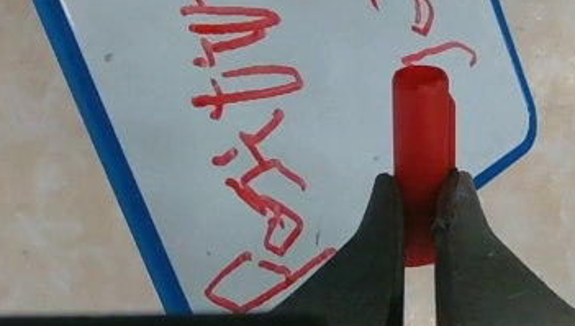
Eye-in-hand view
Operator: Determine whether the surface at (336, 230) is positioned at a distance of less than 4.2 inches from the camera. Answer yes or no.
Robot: No.
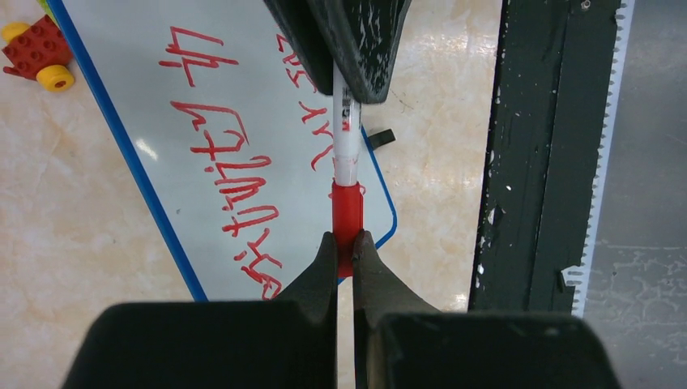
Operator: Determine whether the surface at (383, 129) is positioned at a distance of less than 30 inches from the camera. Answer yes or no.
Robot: Yes.
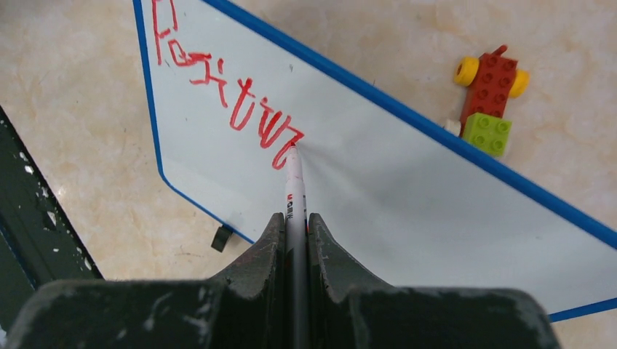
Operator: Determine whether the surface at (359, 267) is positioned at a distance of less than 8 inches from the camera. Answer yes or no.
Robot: Yes.
